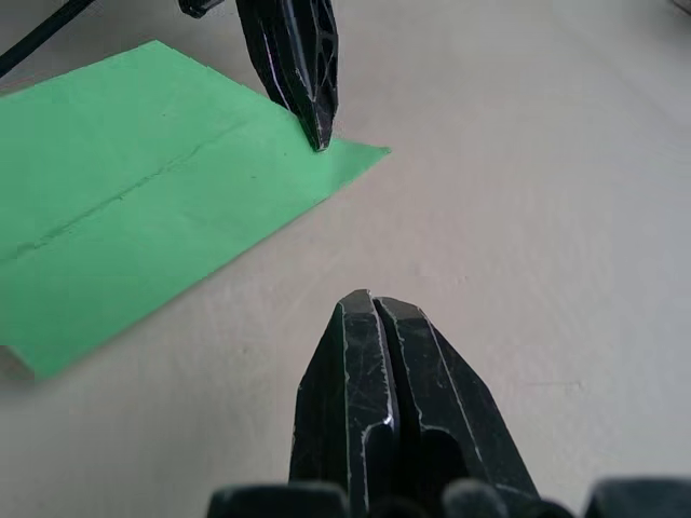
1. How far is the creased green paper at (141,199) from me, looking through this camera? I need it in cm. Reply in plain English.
Maybe 13.5 centimetres.
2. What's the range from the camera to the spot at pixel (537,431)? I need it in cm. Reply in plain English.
It's 11.9 centimetres away.
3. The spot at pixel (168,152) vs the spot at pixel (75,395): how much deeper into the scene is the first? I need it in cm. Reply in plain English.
Looks like 2.5 centimetres.
